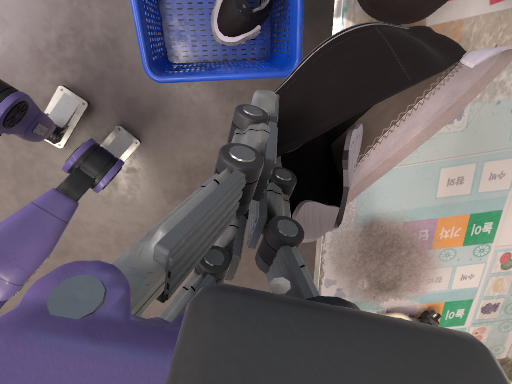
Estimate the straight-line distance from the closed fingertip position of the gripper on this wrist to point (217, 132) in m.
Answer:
0.967

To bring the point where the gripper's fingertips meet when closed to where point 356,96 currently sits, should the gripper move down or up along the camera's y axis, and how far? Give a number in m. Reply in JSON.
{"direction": "up", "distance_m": 0.038}

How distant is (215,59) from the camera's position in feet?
3.192

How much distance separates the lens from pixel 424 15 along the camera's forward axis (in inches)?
12.11

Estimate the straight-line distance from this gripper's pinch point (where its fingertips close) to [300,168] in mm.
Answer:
63

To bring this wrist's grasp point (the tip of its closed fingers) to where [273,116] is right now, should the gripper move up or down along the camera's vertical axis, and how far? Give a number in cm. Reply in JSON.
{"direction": "up", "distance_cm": 2.0}

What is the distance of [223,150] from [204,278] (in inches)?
2.21

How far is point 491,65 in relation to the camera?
0.280 meters

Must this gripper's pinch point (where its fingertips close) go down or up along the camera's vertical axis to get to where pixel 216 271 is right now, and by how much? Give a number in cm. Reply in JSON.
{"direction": "down", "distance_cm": 4.6}

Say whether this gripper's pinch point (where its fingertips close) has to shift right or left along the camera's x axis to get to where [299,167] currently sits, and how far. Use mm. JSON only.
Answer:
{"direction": "right", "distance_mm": 32}

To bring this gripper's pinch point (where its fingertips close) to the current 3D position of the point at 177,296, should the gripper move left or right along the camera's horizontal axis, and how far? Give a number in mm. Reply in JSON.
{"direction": "left", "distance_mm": 32}

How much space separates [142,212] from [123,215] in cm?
7.9

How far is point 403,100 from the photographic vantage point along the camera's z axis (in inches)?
11.16

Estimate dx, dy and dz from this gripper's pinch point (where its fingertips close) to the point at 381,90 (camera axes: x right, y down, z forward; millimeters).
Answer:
(69, -44, 1)

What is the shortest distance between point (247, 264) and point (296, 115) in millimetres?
1301

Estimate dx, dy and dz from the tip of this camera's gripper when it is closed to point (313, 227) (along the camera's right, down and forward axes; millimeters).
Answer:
(32, 33, 4)

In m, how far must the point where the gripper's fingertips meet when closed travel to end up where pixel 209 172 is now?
1.016

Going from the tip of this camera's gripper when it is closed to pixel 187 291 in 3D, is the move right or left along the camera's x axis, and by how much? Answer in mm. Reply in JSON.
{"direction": "left", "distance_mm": 28}

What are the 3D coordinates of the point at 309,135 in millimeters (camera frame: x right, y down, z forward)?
(27, -28, 137)

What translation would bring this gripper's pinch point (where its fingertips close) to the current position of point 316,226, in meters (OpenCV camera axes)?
(0.034, 0.033, 0.005)
